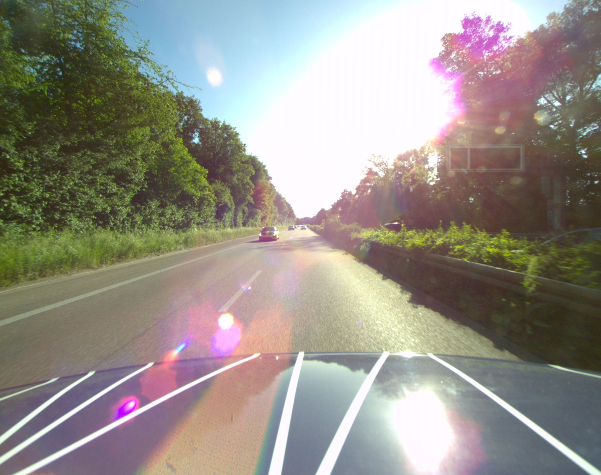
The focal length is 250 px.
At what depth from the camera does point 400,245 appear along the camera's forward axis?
799 cm

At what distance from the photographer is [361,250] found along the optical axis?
1154 cm

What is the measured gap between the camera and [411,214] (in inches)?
1760

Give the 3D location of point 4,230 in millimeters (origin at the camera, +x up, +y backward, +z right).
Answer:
(298, -9949, -11678)

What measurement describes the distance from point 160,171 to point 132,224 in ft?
18.4

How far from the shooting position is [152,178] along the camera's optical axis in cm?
2053

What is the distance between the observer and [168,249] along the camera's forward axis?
15.4 metres

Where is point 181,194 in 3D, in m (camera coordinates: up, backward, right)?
(4.30, -24.74, -11.78)

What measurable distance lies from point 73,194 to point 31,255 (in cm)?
645

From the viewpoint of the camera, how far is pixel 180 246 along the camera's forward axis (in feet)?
55.8

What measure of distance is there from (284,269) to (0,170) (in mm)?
12712

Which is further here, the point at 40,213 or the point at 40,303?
the point at 40,213

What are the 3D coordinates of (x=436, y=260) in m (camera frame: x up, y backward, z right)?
(-0.53, -5.90, 3.19)

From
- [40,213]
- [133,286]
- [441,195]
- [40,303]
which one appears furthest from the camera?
[441,195]

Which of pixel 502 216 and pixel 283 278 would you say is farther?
pixel 502 216

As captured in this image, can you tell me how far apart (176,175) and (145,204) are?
16.1 feet

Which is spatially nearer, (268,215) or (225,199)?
(225,199)

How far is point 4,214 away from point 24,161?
8.75 feet

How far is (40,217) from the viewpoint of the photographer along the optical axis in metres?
11.5

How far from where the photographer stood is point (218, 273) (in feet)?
29.7

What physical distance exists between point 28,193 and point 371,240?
15361 millimetres

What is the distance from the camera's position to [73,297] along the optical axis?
6.40 m

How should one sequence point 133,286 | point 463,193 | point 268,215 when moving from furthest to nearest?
1. point 268,215
2. point 463,193
3. point 133,286
